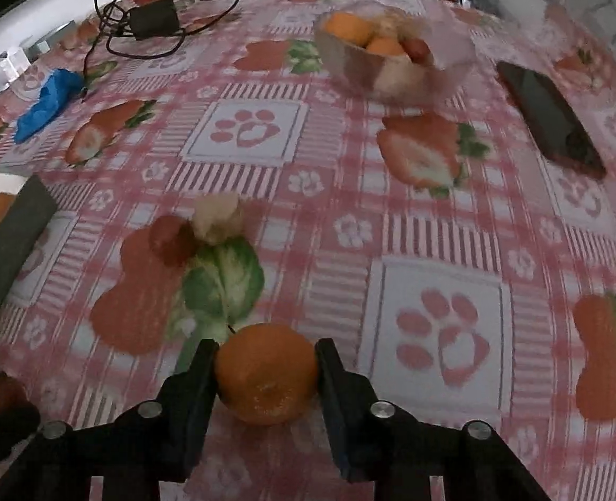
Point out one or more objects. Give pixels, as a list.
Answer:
- bowl [390, 52]

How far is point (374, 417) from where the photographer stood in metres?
0.075

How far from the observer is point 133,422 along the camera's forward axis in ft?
0.211

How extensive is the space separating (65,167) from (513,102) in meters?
0.391

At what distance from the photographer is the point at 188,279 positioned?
148 millimetres

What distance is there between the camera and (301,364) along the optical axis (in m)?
0.099

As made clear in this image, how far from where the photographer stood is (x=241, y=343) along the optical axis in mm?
102

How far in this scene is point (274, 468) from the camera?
0.343 ft

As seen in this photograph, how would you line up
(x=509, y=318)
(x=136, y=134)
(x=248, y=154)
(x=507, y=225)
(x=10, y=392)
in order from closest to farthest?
1. (x=10, y=392)
2. (x=509, y=318)
3. (x=507, y=225)
4. (x=248, y=154)
5. (x=136, y=134)

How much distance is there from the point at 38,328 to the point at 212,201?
0.408 feet

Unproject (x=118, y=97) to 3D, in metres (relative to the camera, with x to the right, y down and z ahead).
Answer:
(-0.177, -0.152, 0.251)

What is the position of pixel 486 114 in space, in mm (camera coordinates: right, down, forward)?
(148, -109, 220)

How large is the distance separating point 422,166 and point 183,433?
18.2 centimetres

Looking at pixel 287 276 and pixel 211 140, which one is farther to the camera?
pixel 211 140

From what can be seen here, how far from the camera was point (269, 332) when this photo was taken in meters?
0.103

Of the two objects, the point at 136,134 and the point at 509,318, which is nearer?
the point at 509,318

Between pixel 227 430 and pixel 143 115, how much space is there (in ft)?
0.786

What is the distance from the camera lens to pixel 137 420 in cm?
6.6
